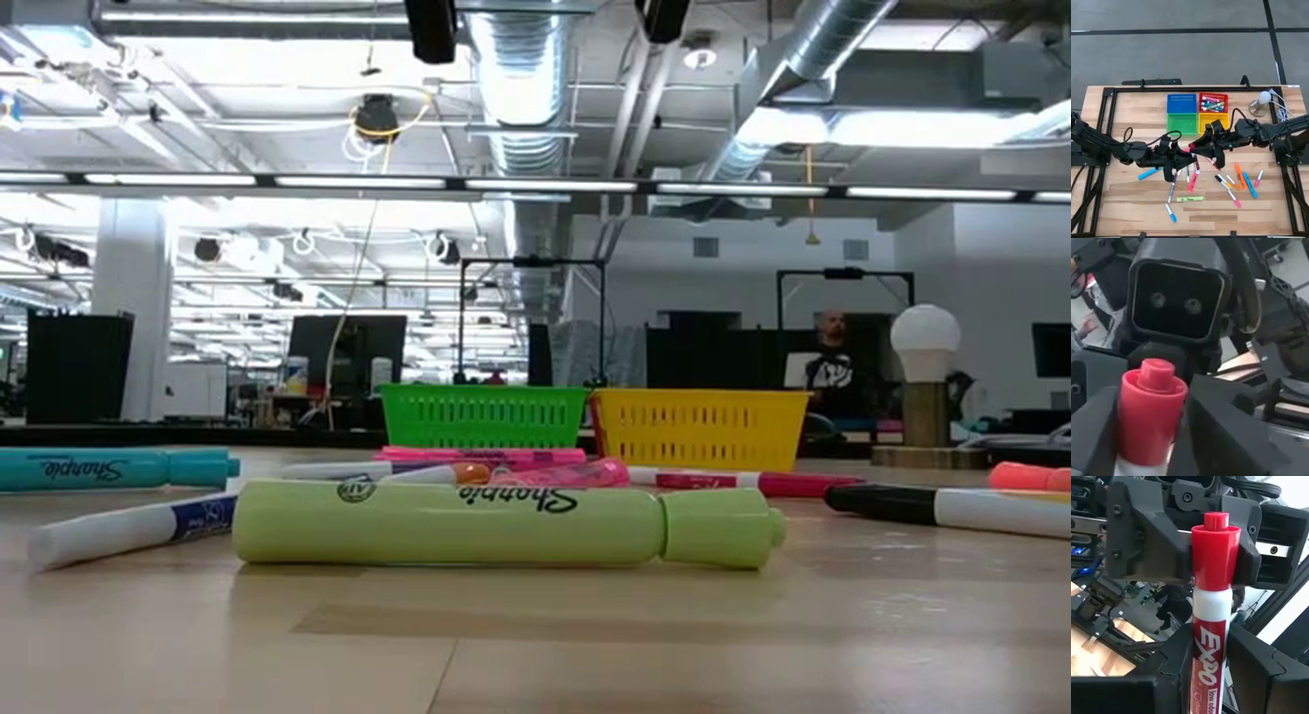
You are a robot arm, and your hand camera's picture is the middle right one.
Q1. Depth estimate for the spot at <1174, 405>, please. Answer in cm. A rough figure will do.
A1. The range from the camera to the spot at <1174, 405> is 9 centimeters.

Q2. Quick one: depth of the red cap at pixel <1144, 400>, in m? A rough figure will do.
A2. The z-distance from the camera to the red cap at pixel <1144, 400> is 0.09 meters.

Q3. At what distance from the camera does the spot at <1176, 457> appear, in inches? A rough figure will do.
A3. Measured from the camera, the spot at <1176, 457> is 5 inches away.

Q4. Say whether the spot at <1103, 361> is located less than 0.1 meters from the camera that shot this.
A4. no

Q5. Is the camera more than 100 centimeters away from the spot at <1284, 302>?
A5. no

